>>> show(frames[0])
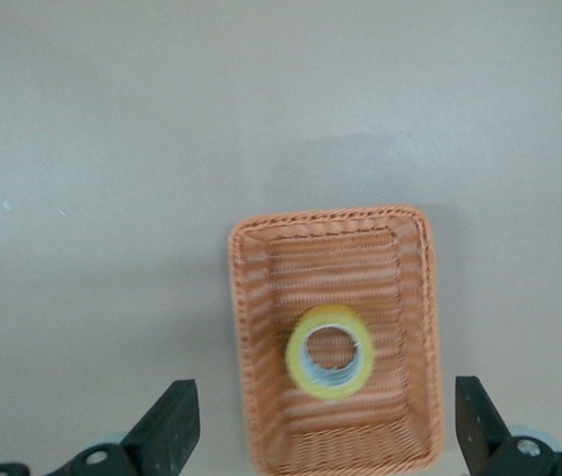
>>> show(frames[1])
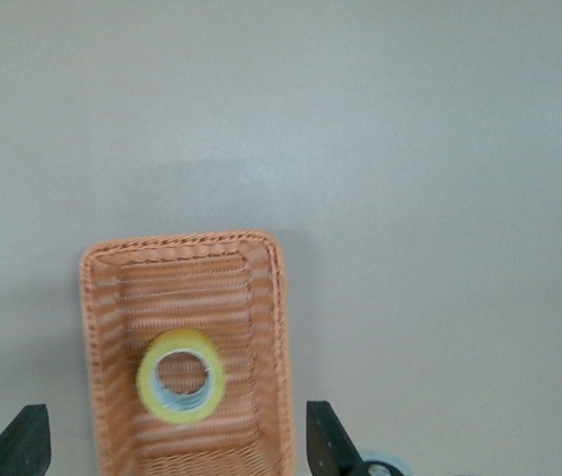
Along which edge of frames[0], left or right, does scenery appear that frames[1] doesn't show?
Left.
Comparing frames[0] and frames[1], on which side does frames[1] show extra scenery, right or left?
Right.
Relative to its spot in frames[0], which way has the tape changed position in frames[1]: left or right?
Left.
